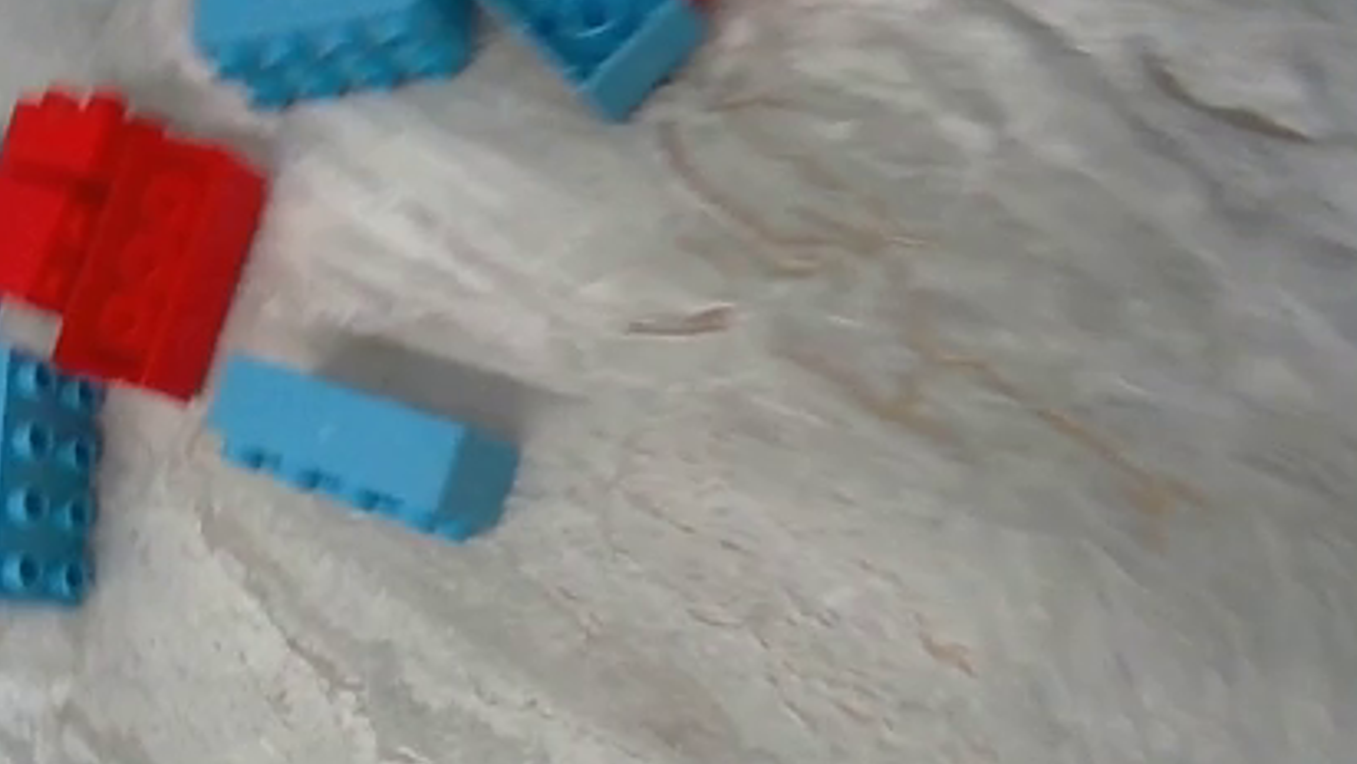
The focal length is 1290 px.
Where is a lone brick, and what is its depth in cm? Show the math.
Pixel: (360, 442)
Endpoints: (212, 402), (507, 497)
Size in pixels = sqrt((507 - 212)^2 + (497 - 402)^2) = 310 px
Physical size: about 7.1 cm
Depth = focal length * physical size / size in pixels = 1290 * 7.1 / 310 = 29.5 cm
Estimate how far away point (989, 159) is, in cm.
27.5
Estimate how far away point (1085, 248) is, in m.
0.264
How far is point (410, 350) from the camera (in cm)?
31.4
